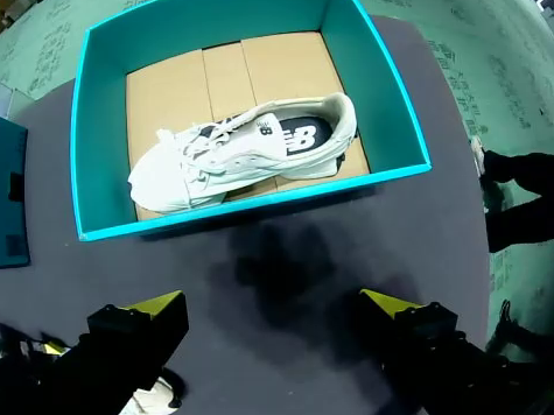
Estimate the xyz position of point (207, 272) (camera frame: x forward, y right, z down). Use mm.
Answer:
(332, -99, 92)

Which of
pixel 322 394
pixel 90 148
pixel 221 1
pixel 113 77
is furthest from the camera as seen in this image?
pixel 322 394

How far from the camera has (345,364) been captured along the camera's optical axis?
1.091 feet

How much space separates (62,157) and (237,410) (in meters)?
0.558

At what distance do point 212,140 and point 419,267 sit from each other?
36.1cm

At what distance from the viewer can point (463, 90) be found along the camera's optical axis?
4.083 ft

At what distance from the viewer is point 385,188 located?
13.99 inches

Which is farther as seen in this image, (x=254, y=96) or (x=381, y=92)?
(x=254, y=96)

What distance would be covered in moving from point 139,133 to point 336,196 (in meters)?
0.314

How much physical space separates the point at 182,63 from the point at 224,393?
0.552 metres

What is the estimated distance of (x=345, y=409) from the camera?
32.5 centimetres

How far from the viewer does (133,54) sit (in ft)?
0.957

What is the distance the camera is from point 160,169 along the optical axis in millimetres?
263

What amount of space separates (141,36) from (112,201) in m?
0.248

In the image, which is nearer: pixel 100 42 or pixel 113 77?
pixel 100 42

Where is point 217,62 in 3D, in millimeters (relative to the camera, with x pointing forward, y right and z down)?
(342, -95, -235)

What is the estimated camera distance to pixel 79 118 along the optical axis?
0.662 ft

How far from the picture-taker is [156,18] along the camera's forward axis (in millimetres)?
240

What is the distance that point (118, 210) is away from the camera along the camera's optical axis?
0.275 meters

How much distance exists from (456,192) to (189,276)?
47.1 cm

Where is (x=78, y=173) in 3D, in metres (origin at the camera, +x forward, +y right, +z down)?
(0.197, -0.208, -0.036)

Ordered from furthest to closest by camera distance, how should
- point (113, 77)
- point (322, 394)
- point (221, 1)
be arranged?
1. point (322, 394)
2. point (113, 77)
3. point (221, 1)

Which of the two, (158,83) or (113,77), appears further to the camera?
(158,83)
